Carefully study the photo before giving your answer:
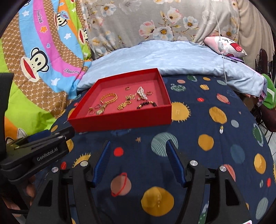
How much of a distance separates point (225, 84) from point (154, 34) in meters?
0.94

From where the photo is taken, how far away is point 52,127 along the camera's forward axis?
0.981ft

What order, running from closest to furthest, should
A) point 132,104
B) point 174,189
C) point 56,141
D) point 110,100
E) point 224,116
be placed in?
point 56,141 → point 174,189 → point 224,116 → point 132,104 → point 110,100

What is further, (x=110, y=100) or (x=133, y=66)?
(x=133, y=66)

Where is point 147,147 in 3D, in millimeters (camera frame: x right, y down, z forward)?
(15, 58, 188)

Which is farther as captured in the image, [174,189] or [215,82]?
[215,82]

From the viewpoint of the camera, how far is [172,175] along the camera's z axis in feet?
0.46

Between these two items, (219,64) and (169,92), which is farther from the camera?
(219,64)

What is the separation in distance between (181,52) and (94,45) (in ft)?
2.99

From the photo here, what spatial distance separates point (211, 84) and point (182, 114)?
0.716ft

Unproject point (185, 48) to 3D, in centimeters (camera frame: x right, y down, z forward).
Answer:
(40.5, -57.9, 72.5)

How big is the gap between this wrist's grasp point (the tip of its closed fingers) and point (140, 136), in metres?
0.08

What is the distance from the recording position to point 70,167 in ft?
0.58

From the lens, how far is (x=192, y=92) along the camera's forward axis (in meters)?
0.29

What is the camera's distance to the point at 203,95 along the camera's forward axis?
0.892ft

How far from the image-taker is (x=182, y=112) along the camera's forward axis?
0.24 m

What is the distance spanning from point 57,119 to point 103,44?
1.04 metres

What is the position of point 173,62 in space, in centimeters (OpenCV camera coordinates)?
(16.8, -25.8, 44.6)

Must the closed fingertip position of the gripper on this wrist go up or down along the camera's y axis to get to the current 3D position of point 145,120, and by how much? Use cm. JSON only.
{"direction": "up", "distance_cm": 2.8}

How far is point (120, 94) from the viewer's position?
0.36 m

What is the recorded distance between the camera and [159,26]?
786 mm

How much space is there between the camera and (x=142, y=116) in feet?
0.66

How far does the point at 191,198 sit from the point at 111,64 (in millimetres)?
694

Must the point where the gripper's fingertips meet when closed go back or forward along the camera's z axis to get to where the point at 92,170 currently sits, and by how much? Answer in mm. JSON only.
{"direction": "back", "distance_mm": 61}

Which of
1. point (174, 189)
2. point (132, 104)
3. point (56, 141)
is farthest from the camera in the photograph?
point (132, 104)

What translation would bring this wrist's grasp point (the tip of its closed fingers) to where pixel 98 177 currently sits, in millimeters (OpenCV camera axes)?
(-32, 11, -61)

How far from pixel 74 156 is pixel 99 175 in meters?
0.17
